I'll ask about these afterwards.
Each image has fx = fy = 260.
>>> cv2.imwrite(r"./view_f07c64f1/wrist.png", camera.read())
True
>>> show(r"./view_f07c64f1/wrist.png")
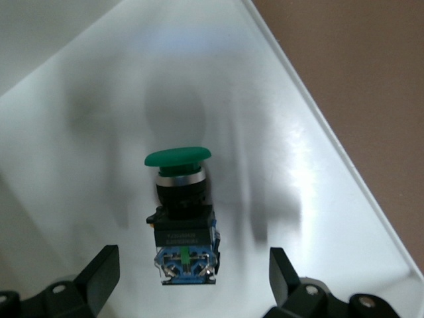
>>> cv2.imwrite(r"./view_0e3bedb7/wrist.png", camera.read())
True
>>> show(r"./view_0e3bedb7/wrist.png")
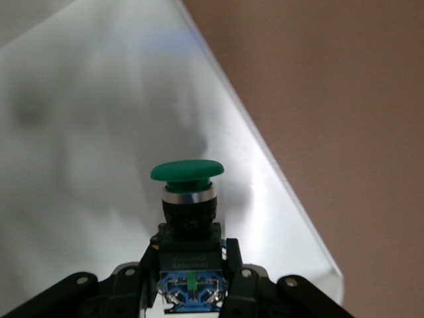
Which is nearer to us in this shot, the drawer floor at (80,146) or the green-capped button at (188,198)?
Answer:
The green-capped button.
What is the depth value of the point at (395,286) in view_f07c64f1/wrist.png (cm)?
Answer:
About 17.1 centimeters.
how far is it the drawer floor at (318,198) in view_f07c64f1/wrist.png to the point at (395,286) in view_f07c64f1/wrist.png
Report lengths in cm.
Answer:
About 7.9 centimeters.
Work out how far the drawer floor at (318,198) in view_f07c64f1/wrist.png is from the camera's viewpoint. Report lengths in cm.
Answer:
About 16.8 centimeters.
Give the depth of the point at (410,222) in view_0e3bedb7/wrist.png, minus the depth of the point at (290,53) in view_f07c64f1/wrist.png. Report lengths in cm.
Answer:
4.9 centimeters.
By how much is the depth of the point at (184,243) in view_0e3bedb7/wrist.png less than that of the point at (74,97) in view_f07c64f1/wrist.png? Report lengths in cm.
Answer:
4.5 centimeters.
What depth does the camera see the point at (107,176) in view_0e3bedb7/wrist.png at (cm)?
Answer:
About 17.6 centimeters.
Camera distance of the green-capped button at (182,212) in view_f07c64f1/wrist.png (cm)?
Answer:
About 14.9 centimeters.
